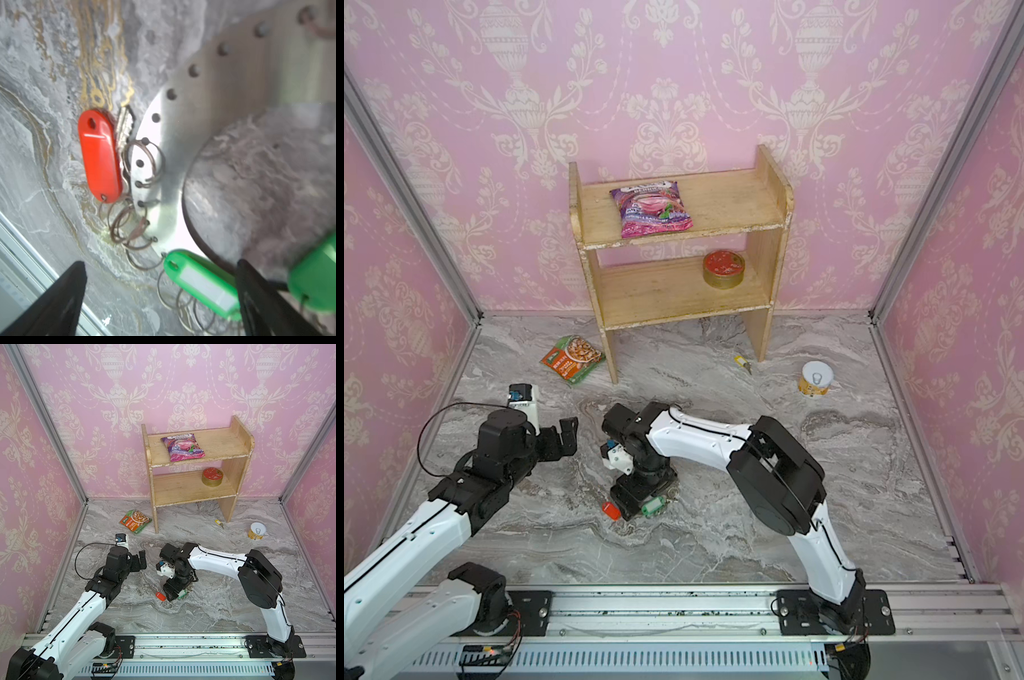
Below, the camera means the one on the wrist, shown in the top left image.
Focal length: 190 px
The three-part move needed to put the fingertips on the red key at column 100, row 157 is 2.9 centimeters to the left, 4.5 centimeters up and 2.9 centimeters forward.
